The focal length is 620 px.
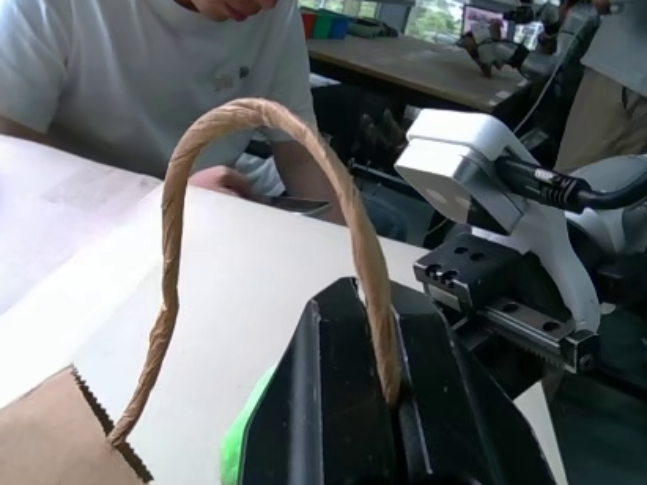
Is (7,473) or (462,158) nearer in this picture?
(7,473)

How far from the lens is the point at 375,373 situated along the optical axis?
0.068 m

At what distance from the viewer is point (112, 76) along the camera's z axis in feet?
2.495

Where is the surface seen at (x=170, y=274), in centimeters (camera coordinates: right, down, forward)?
(-2.5, 0.5, 10.1)

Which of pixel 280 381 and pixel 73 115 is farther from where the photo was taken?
pixel 73 115

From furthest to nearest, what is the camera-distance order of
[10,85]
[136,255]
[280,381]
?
[10,85] → [136,255] → [280,381]

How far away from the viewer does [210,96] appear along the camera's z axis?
0.837m

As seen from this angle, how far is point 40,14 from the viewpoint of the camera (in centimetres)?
69.7

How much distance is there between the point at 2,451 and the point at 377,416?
0.085 metres

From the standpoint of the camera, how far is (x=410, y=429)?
2.50 inches

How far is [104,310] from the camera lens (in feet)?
1.358

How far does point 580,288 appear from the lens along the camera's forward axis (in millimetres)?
229

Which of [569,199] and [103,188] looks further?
[103,188]

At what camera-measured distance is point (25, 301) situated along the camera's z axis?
403 mm

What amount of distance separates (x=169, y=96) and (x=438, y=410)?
0.796 metres

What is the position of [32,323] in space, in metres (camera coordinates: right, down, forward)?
(-0.183, 0.051, 0.385)

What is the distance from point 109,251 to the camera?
485 millimetres

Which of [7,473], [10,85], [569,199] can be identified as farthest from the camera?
[10,85]

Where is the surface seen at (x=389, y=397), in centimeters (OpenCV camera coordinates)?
(0.7, 1.7, 6.6)

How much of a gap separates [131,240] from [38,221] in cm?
7.5

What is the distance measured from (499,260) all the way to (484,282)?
0.014 m

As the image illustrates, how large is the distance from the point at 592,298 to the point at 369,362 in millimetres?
188
